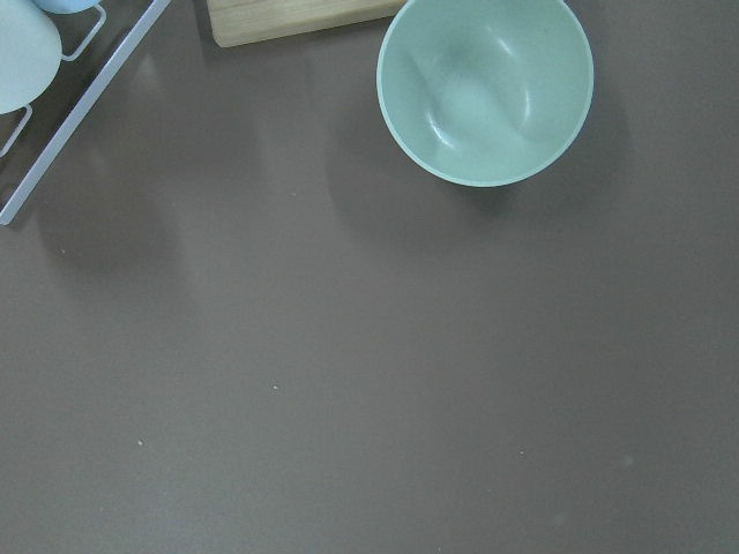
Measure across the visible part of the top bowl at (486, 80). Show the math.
Physical size ~ 13.4 cm
Edges: (378, 93), (591, 93)
Size in the image = 591 - 378 = 213 px
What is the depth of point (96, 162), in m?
0.393
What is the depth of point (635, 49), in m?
0.387
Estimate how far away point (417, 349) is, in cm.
39.4
